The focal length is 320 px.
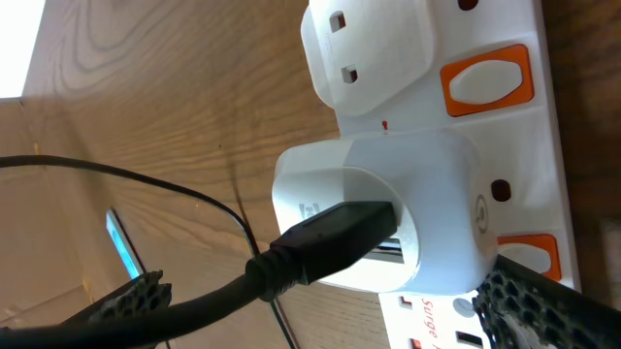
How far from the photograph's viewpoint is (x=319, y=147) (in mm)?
98

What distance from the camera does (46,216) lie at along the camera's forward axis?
96.0 cm

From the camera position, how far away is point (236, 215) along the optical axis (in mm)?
243

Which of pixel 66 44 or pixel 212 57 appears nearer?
pixel 212 57

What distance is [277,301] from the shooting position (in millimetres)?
242

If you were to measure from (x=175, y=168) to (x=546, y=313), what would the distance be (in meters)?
0.30

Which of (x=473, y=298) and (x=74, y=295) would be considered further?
(x=74, y=295)

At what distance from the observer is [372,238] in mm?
69

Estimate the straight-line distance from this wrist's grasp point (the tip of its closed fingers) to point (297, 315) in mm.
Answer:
150

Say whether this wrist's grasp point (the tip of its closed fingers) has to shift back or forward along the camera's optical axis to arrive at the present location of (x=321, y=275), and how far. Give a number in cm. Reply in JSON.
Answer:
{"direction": "back", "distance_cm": 3.4}

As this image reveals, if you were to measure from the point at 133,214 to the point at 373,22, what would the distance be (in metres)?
0.45

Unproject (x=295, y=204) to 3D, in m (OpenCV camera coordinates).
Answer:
(-0.004, 0.010, 0.102)

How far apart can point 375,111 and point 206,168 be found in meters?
0.18

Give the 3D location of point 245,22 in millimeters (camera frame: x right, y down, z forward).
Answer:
(-36, -87, 182)

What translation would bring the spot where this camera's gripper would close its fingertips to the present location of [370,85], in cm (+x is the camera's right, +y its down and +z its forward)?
(2.2, -6.5, 1.3)

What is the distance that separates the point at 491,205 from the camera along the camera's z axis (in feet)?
0.31

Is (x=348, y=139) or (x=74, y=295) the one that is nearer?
(x=348, y=139)

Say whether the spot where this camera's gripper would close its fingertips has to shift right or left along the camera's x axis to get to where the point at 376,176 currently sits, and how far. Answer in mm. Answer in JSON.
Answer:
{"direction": "right", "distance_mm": 18}

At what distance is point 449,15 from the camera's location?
8.7 centimetres

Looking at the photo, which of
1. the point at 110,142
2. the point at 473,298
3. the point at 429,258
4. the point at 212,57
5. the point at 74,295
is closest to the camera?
the point at 429,258

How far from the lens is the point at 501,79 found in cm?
8.6

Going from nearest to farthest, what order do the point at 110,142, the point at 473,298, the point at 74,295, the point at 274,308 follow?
1. the point at 473,298
2. the point at 274,308
3. the point at 110,142
4. the point at 74,295

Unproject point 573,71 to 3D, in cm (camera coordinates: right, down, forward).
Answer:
(7.9, -3.0, 9.2)

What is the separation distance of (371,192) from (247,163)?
151 millimetres

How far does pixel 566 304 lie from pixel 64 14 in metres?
0.56

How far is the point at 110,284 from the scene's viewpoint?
28.10 inches

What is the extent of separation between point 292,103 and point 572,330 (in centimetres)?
14.6
